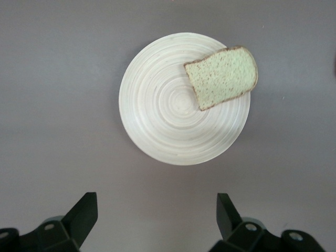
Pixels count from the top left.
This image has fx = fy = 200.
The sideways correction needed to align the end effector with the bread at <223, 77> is 128 mm right.
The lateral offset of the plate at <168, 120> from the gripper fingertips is 6 mm right.
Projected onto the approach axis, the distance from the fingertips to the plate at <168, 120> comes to 343 mm.
